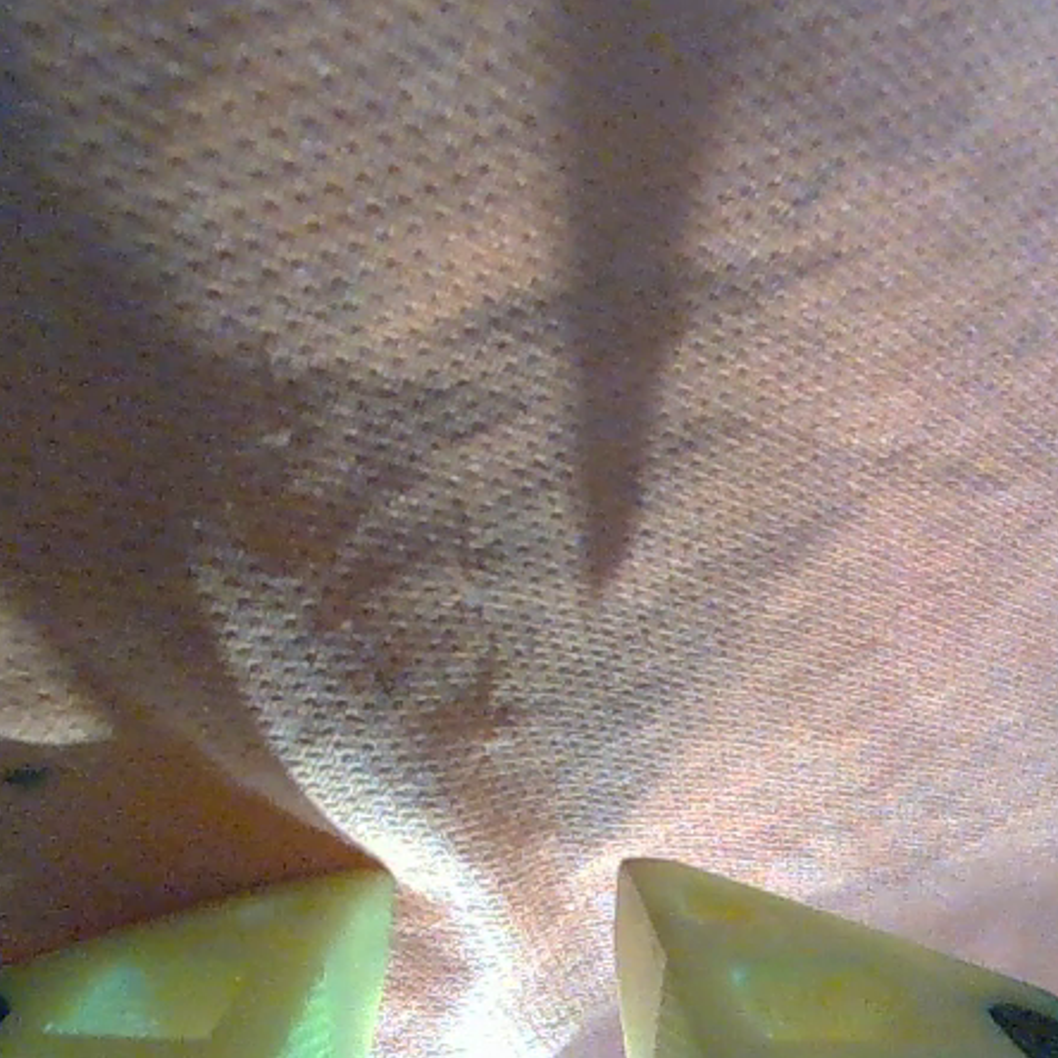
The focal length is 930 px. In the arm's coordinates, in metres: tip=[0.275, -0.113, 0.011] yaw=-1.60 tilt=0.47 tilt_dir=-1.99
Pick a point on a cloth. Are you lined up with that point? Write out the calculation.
Cloth: at (501, 711)
Spot straight below the gripper: (481, 886)
Error right in the image ≈ 0.002 m
Error up in the image ≈ 0.024 m
Image right, in the arm's axes = (cos(yaw), sin(yaw)) = (cos(-1.60), sin(-1.60)) = (-0.029, -1.000)
Image up, in the arm's axes = (-sin(yaw), cos(yaw)) = (1.000, -0.029)
Move = error right × image right + error up × image up = 0.002 × (-0.029, -1.000) + 0.024 × (1.000, -0.029) = (0.024, -0.003) m
Goal = tip + move = (0.275, -0.113) + (0.024, -0.003) = (0.299, -0.116) m
Length of the move = √(0.024² + (-0.003)²) = 0.024 m
Lined up (within 0.02 m)? 0.024 ≥ 0.02, so no
